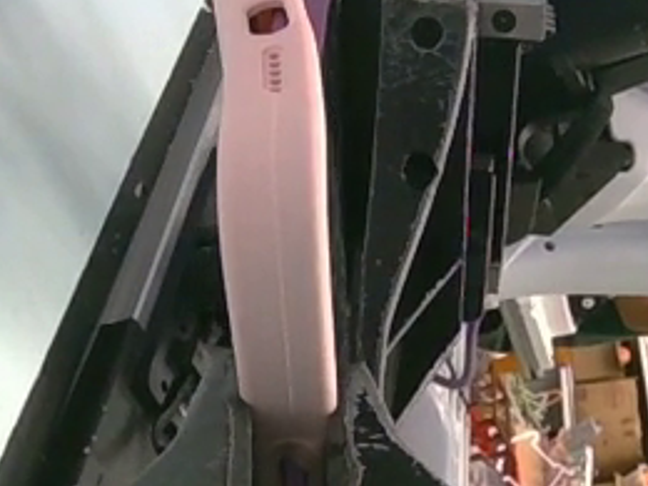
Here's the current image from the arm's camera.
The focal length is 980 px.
As far as I can tell, the pink case located at (277, 205) is 109 millimeters from the camera.
The picture puts point (295, 479) at a depth of 123 millimeters.
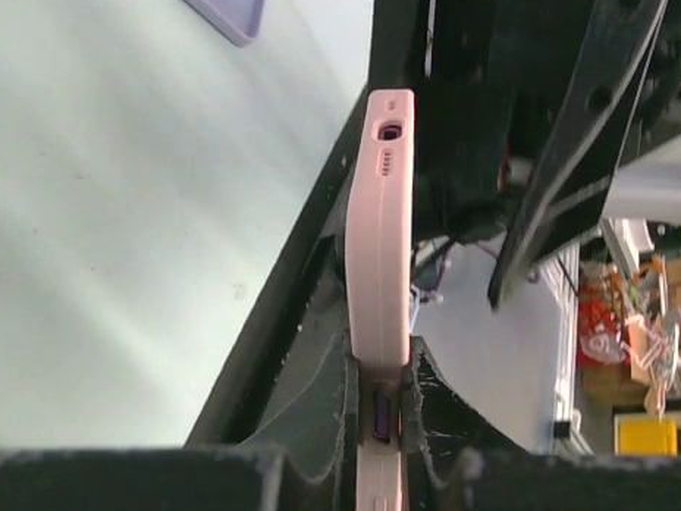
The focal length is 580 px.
As far as I can tell, the case located at (382, 215) is 105 millimeters from the camera.
The picture puts point (427, 85) at a depth of 252 millimeters.
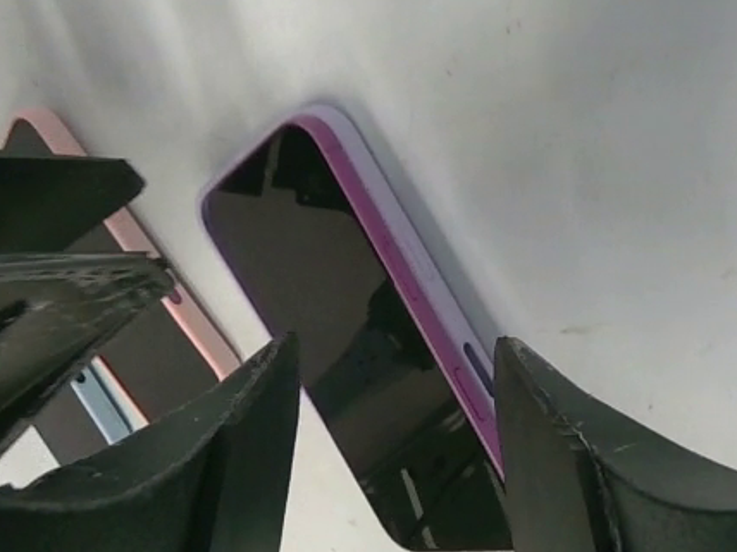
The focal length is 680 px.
As far as I can tell, the pink case located at (179, 327) is 275 millimeters from the camera.
The picture puts point (274, 465) at a depth of 119 millimeters.
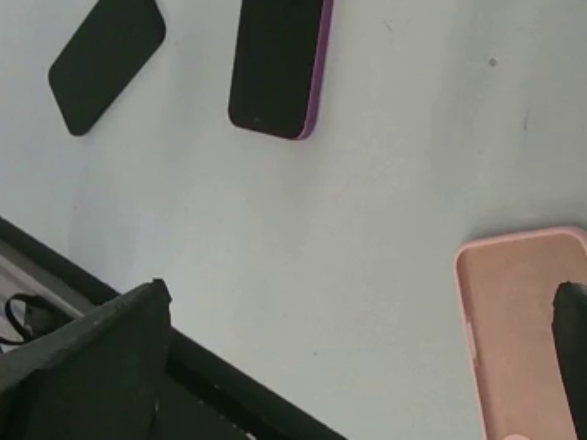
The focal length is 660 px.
As far as I can tell, the pink case located at (533, 374) is 330 millimeters from the camera.
The picture puts the table located at (579, 61) at a depth of 301 millimeters.
